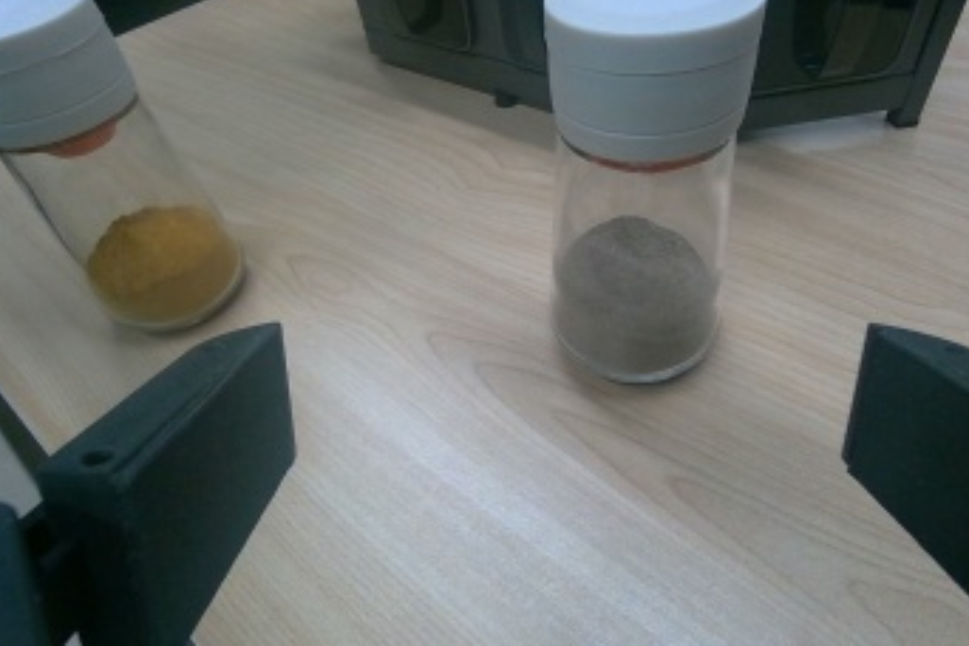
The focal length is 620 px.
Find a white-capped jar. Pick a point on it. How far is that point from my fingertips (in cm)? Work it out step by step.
Where the fingertips would meet: at (560, 343), depth ~ 11.2 cm
White-capped jar: at (18, 58), depth ~ 18.6 cm
Forward = object depth - fingertip depth = 18.6 - 11.2 = 7.4 cm
Right of the fingertips ~ -15.8 cm
Down from the fingertips ~ -8.2 cm
Total distance = sqrt(forward**2 + right**2 + down**2) = sqrt(7.4**2 + (-15.8)**2 + (-8.2)**2) = 19.3 cm
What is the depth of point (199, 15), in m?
0.607
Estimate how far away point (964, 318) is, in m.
0.239
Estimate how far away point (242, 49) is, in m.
0.523
